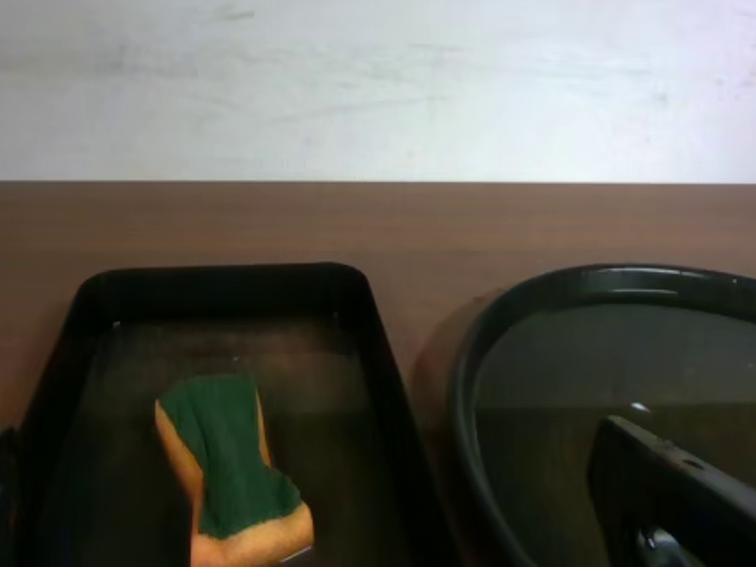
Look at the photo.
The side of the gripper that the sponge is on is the left.
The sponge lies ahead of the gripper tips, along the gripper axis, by 9.1 cm.
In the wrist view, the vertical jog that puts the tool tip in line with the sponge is 13.5 cm down.
